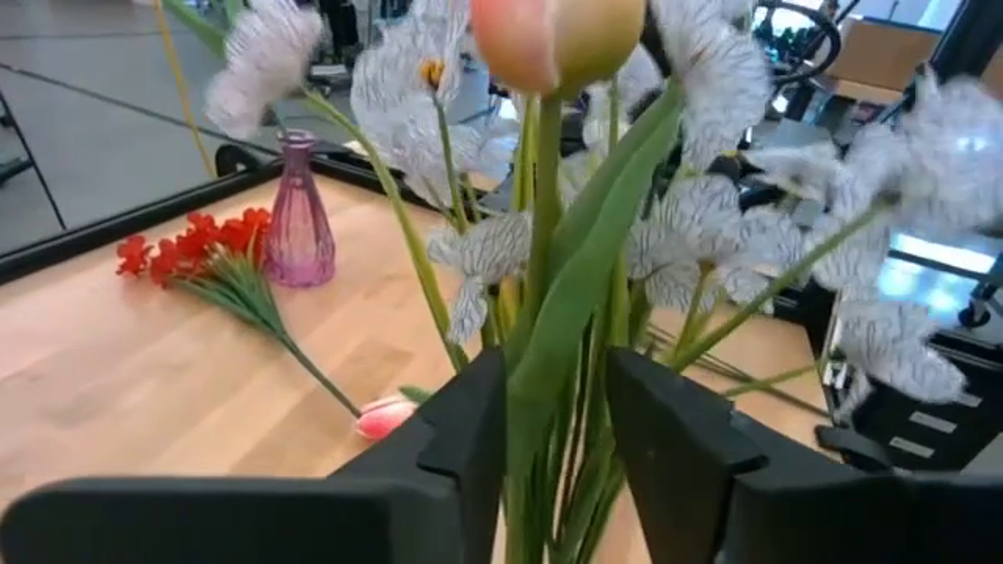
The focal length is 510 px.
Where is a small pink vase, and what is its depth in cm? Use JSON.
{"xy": [298, 232], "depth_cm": 50.4}
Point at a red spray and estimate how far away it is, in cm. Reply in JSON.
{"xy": [196, 248], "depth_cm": 49.4}
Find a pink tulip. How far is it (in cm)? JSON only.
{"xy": [384, 415], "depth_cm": 35.7}
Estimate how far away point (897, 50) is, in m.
1.812
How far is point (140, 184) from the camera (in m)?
2.469
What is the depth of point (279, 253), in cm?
50.7
